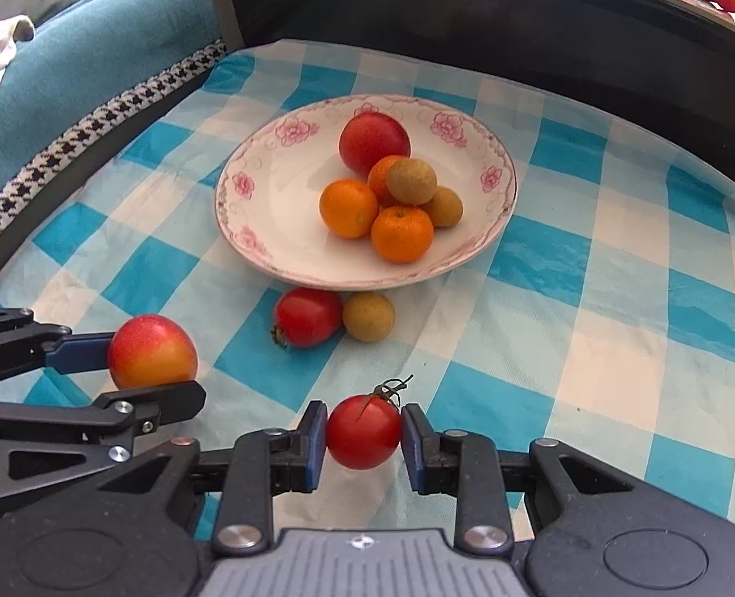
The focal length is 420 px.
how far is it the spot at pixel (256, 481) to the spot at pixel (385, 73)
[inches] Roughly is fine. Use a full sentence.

The real-world distance between the spot at pixel (256, 481) and the spot at pixel (385, 73) is approximately 14 inches.

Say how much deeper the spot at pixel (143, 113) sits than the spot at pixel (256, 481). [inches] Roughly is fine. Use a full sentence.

Depth-wise, the spot at pixel (143, 113) exceeds the spot at pixel (256, 481) by 11 inches.

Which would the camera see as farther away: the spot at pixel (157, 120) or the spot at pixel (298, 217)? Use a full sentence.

Seen from the camera, of the spot at pixel (157, 120) and the spot at pixel (298, 217) the further one is the spot at pixel (157, 120).

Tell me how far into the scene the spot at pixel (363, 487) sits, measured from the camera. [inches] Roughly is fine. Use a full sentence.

The distance from the camera to the spot at pixel (363, 487) is 7 inches.

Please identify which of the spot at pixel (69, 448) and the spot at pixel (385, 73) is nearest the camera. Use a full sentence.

Comparing the spot at pixel (69, 448) and the spot at pixel (385, 73), the smaller distance from the camera belongs to the spot at pixel (69, 448).

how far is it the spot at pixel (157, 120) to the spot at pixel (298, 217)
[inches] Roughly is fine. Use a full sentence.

The distance separating the spot at pixel (157, 120) and the spot at pixel (298, 217) is roughly 9 inches.

